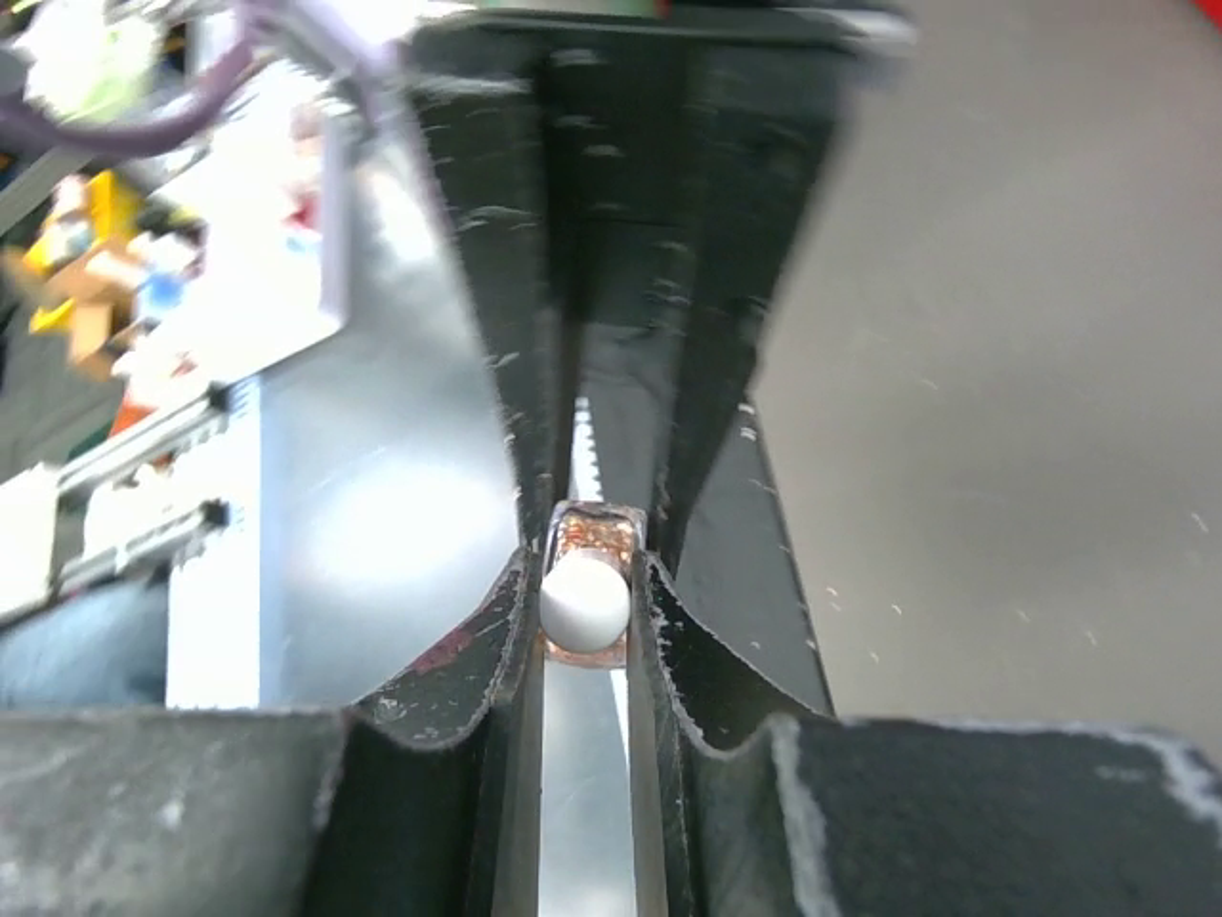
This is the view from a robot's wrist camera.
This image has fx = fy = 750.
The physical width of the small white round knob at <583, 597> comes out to 0.014 m.
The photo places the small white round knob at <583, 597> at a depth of 0.120 m.
